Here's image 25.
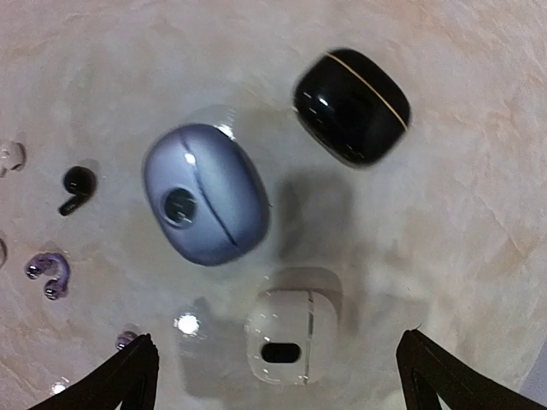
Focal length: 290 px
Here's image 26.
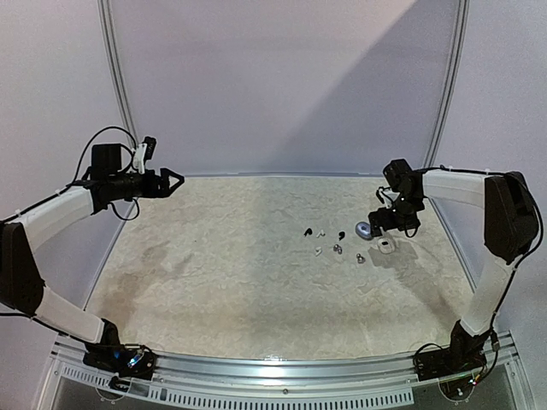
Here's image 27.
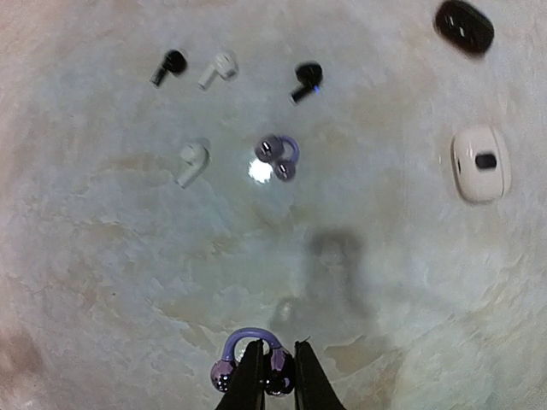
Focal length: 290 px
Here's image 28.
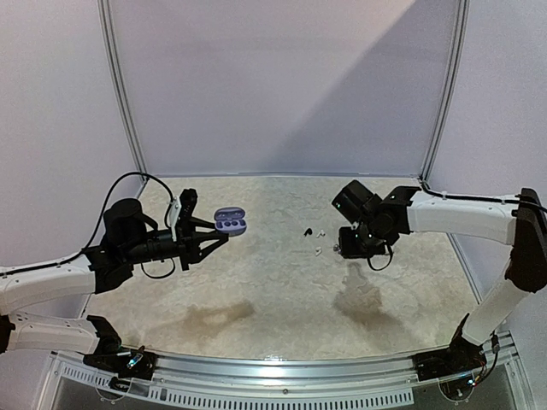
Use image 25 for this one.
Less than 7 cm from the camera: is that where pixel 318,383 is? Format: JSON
{"answer": false}
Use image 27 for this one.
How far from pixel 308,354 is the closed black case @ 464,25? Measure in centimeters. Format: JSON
{"answer_cm": 25.3}
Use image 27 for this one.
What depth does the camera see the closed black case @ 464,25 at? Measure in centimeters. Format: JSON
{"answer_cm": 16.9}
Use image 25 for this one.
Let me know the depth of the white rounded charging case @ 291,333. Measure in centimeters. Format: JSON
{"answer_cm": 12.5}
